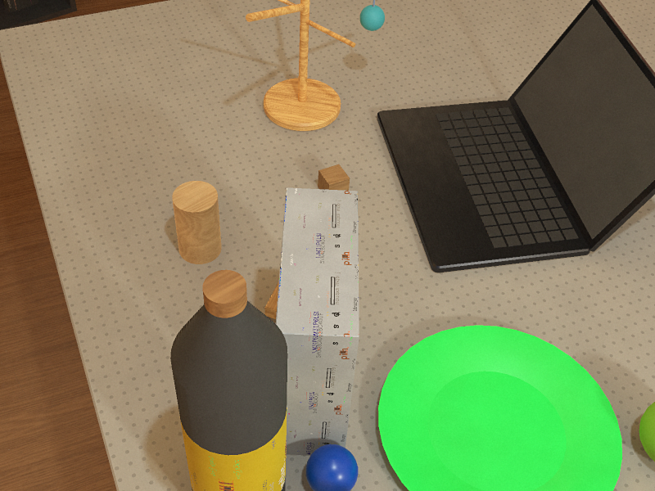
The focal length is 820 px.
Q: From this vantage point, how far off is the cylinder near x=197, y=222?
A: 93 cm
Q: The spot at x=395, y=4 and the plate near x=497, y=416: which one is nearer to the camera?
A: The plate near x=497, y=416
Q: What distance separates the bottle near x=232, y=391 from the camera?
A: 59 cm
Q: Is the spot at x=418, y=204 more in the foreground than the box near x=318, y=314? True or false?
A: False
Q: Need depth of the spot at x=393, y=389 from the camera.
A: 86 cm
